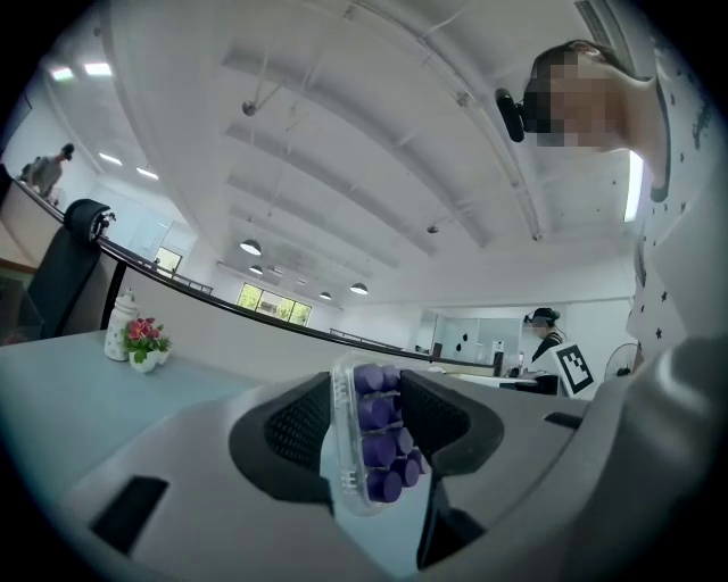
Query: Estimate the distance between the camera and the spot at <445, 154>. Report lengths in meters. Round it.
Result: About 1.9 m.
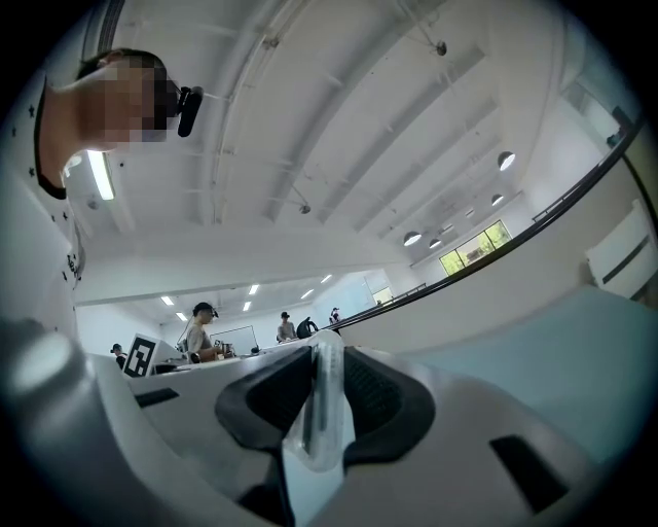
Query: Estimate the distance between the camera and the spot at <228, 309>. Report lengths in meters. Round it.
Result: About 5.1 m.
